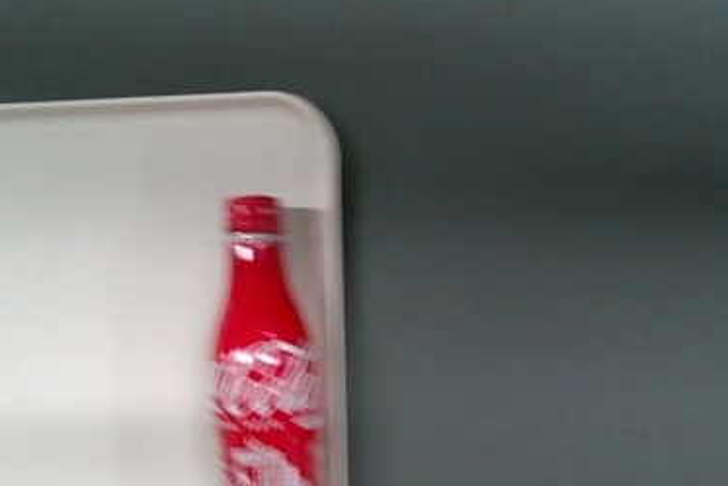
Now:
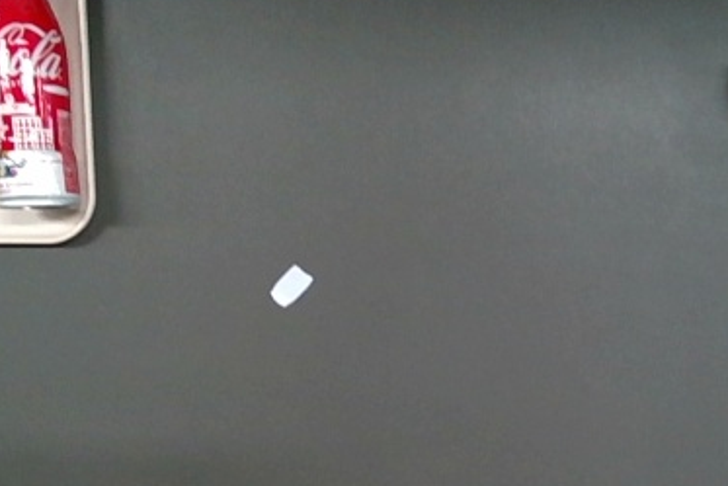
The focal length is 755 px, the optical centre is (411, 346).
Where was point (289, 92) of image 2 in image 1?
[612, 403]
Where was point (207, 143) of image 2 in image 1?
[498, 470]
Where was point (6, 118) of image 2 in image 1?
[249, 469]
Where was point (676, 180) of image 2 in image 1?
out of view
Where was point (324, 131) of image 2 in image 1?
[661, 455]
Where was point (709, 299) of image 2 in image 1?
out of view
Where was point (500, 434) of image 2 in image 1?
out of view
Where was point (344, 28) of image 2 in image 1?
[689, 318]
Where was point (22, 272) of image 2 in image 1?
out of view
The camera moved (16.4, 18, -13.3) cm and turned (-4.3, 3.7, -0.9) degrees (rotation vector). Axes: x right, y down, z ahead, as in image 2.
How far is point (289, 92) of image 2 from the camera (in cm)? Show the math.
In image 1: (612, 403)
Lens distortion: small
Without the rotation = (612, 403) rotated by (4.3, -3.7, 0.9) degrees = (560, 349)
Parallax in x = 560 - 289 = 271 px
Pixels from centre = 560 - 411 = 149 px
Depth = (focal length × move right - pixels from centre × move ahead) / parallax = (755 × 16.4 - 149 × (-13.3)) / 271 = (12382 - (-1981.7)) / 271 = 14363.7 / 271 = 53.0 cm
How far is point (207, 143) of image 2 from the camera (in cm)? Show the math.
In image 1: (498, 470)
Lens distortion: small
Without the rotation = (498, 470) rotated by (4.3, -3.7, 0.9) degrees = (447, 413)
Parallax in y = 413 - 143 = 270 px
Pixels from centre = 413 - 346 = 67 px
Depth = (focal length × move down - pixels from centre × move ahead) / parallax = (755 × 18 - 67 × (-13.3)) / 270 = (13590 - (-891.1)) / 270 = 14481.1 / 270 = 53.6 cm
